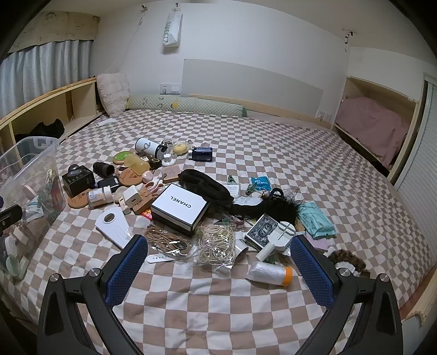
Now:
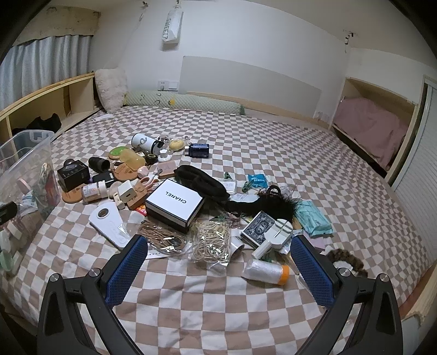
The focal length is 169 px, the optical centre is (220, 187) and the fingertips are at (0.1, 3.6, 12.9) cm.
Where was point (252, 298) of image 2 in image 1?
[256, 299]
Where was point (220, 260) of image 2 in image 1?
[225, 262]
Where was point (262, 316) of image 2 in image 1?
[266, 316]
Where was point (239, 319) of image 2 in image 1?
[244, 319]
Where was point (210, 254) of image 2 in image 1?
[215, 257]
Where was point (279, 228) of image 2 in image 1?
[282, 231]
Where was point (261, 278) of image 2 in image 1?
[265, 279]
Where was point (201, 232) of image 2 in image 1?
[206, 236]
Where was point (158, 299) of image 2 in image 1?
[165, 301]
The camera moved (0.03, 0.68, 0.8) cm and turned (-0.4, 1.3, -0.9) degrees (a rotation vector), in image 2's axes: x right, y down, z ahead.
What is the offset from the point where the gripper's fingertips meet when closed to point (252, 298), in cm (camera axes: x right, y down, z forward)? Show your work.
In image 1: (256, 299)
Lens distortion: too large to triangulate
Estimated depth ≈ 25.9 cm
Right of the camera ≈ 6.0 cm
Down from the camera ≈ 20.5 cm
From the fingertips = (right, down, depth) − fingertips = (6.0, 20.5, 25.9) − (0.1, 3.6, 12.9) = (5.9, 16.9, 13.0) cm
Between the fingers? no
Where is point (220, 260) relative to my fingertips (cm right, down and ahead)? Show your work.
In image 1: (225, 262)
Lens distortion: small
Corrected for the turn = (225, 262) rotated by (0.4, -1.3, 0.9) degrees = (220, 261)
Shift in y = 261 − 260 = 1 px, too small to triangulate
Estimated depth ≈ 28.8 cm
Right of the camera ≈ 0.1 cm
Down from the camera ≈ 13.3 cm
From the fingertips = (right, down, depth) − fingertips = (0.1, 13.3, 28.8) − (0.1, 3.6, 12.9) = (0.0, 9.7, 15.9) cm
Between the fingers? no
